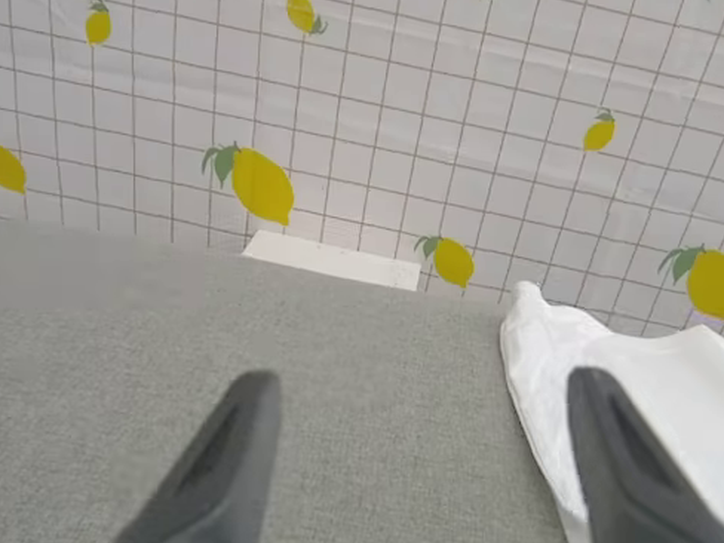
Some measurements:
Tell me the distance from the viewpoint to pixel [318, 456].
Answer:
28cm.
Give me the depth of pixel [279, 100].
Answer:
85cm.
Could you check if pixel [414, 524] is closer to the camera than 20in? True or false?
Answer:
True.
